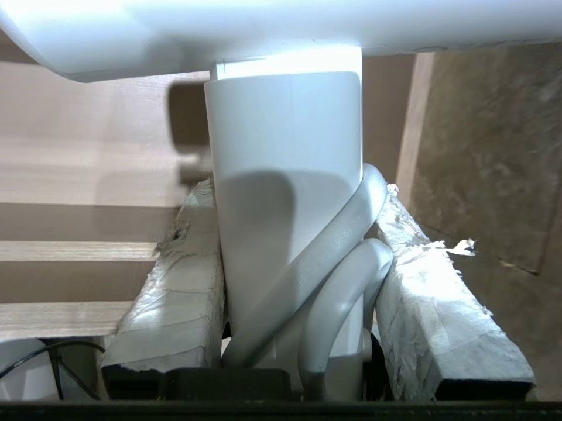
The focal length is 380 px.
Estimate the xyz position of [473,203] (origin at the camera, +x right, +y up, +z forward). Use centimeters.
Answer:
(21.9, 0.8, 43.8)

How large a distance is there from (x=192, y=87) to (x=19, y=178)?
20.9cm

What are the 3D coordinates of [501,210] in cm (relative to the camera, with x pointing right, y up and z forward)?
(22.9, 0.0, 39.8)

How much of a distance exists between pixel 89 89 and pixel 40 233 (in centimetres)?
15.7

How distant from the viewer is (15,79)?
0.361 m

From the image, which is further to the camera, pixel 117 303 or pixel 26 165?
pixel 26 165

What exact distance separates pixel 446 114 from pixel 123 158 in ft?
1.305

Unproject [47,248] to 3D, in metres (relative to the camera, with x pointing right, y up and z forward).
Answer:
(-0.203, -0.033, 0.314)

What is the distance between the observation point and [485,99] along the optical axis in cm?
42.2

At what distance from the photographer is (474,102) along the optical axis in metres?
0.437

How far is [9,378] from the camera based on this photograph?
0.451m

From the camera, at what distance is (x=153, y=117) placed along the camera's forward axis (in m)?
0.405

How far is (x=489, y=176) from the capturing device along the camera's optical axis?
41.4 centimetres

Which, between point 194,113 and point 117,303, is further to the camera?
point 194,113

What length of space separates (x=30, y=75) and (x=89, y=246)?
191mm

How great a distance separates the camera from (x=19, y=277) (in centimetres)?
27.7

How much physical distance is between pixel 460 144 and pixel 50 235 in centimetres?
45.7

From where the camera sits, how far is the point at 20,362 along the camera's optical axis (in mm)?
455

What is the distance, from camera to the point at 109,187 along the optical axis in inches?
16.20

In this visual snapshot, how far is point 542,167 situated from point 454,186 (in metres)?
0.118

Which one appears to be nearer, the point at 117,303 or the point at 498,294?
the point at 117,303
